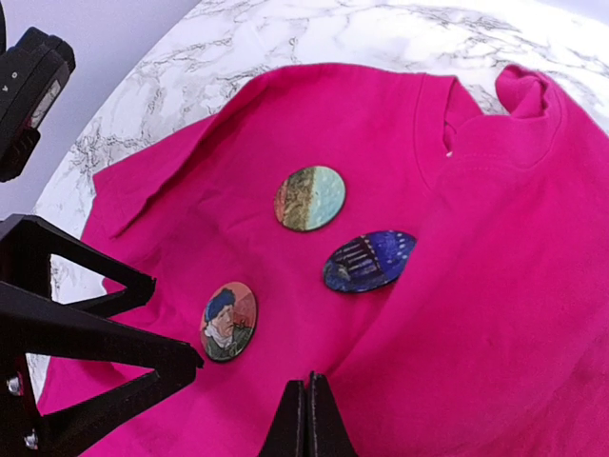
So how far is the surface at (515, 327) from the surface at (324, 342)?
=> 85 mm
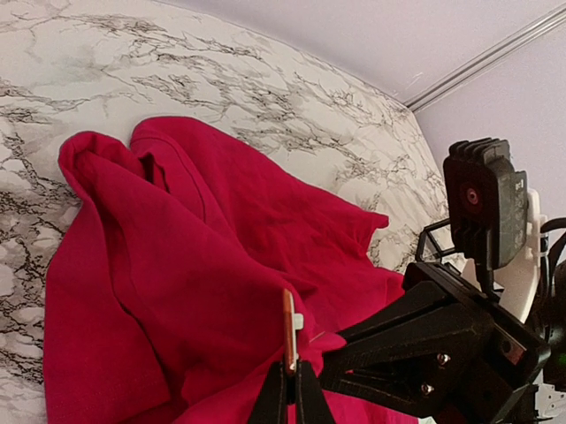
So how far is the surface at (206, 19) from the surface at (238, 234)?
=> 308 mm
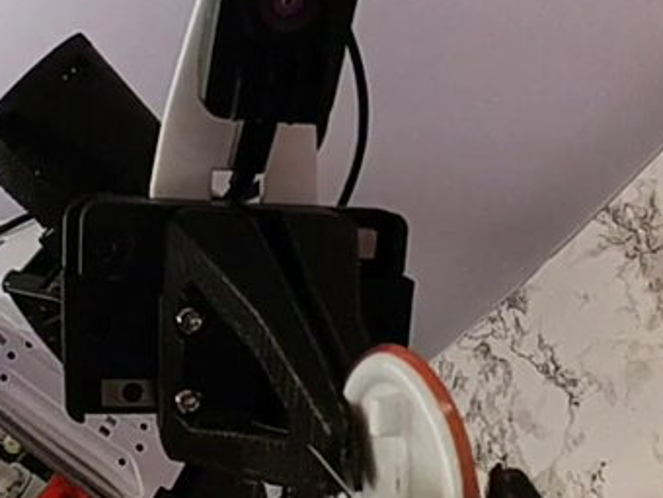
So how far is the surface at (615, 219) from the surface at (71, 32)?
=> 539 mm
